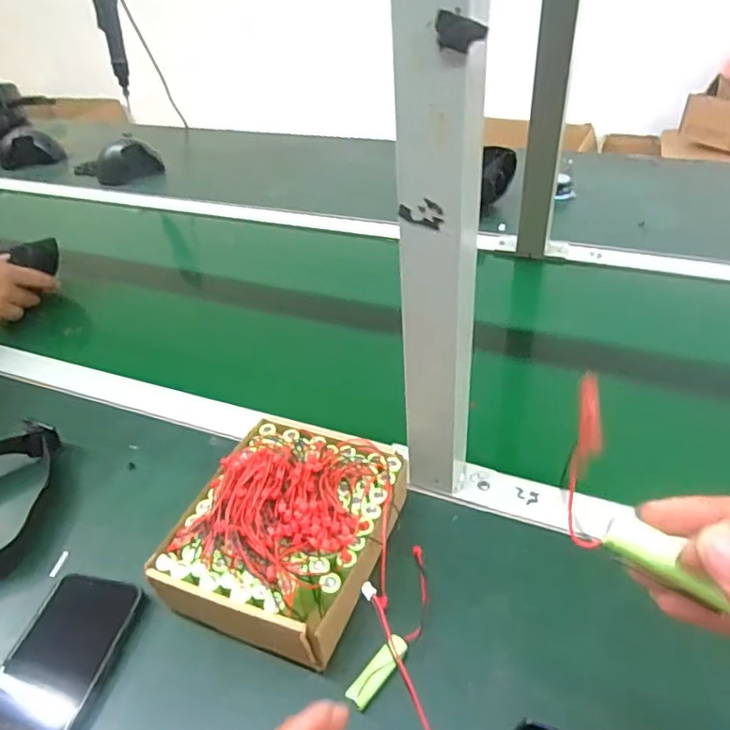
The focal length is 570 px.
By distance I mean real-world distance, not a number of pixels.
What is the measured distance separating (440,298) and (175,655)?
0.303 metres

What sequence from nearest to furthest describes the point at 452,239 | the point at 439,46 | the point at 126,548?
1. the point at 439,46
2. the point at 452,239
3. the point at 126,548

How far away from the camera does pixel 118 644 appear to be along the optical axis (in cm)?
39.5

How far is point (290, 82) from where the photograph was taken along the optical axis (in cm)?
147.5

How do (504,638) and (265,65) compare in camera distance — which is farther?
(265,65)

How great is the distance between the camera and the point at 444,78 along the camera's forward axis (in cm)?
28.9

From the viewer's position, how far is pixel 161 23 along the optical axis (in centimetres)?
122.6

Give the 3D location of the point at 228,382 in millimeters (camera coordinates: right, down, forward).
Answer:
(-327, 45, 1380)

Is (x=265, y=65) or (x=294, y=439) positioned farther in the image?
(x=265, y=65)

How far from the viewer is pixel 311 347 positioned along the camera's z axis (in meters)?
1.579

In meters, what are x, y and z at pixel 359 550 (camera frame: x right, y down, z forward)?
(-0.004, 0.129, 0.392)

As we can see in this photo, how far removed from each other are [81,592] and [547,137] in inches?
26.79

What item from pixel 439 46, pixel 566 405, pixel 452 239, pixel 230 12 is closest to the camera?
pixel 439 46

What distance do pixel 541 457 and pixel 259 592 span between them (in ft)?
2.288

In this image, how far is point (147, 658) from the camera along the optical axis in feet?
1.280

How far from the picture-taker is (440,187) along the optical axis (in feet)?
1.068

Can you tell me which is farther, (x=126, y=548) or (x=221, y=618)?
(x=126, y=548)

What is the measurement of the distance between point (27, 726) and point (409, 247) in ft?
1.266

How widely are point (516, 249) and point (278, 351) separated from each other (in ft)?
2.716

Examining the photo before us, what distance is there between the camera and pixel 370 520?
406mm

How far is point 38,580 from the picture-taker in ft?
1.478

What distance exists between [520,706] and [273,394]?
1.198 meters

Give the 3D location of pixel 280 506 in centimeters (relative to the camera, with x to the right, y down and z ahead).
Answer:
(-6.0, 10.1, 40.3)
